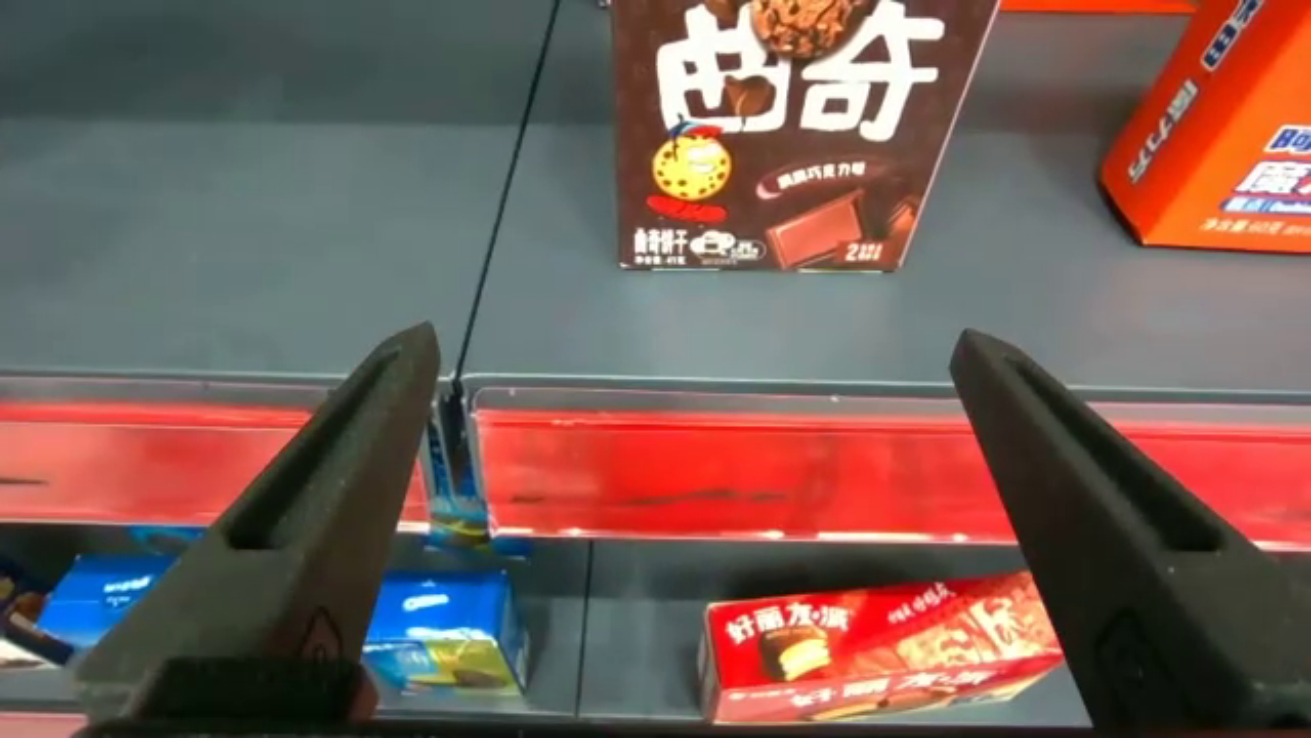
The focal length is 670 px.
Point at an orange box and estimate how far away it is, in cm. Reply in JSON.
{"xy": [1219, 124], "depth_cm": 20.0}
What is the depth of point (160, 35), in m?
0.312
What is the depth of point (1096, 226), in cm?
24.0
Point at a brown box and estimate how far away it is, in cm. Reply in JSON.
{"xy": [797, 124], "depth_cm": 18.2}
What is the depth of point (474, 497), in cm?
21.4
